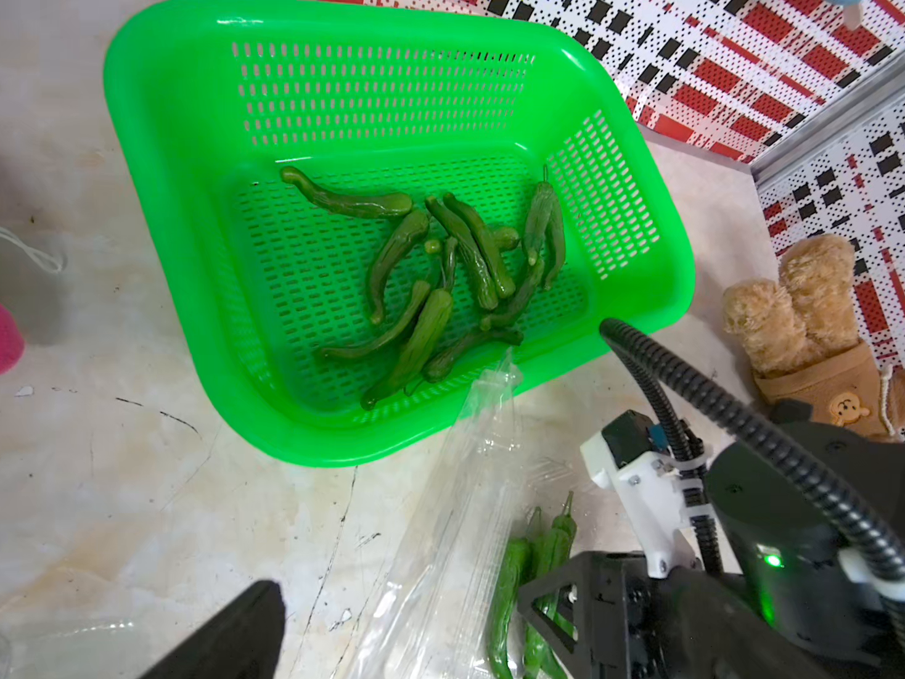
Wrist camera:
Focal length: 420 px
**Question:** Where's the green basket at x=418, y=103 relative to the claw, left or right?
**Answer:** Left.

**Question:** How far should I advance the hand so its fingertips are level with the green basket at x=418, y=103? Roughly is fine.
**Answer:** 35 centimeters.

